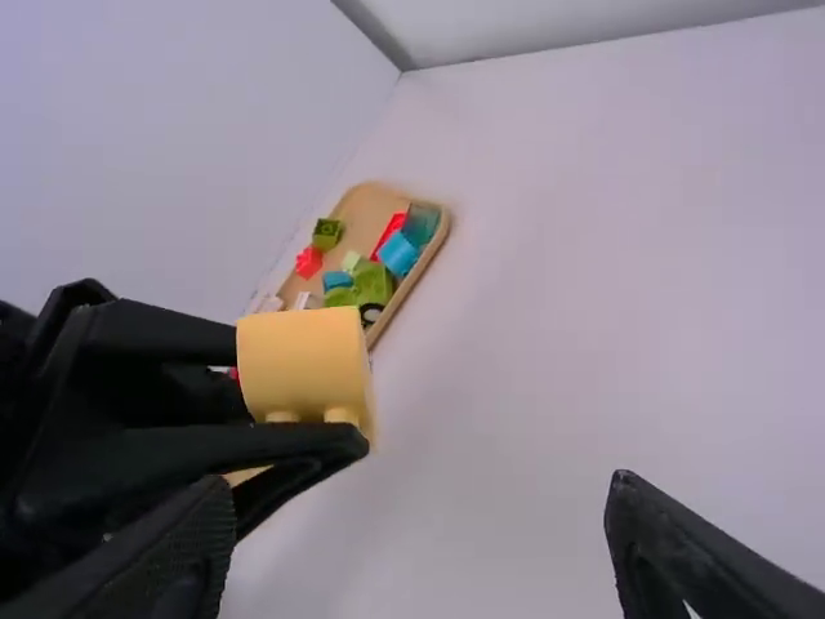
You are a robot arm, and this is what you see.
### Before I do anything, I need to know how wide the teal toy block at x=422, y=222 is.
I'd estimate 3.3cm.

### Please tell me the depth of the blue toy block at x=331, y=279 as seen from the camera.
About 55.3cm.

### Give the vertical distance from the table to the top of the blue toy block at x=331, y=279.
Its top is 3.4cm up.

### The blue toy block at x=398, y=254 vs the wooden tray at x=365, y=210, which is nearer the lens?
The blue toy block is closer.

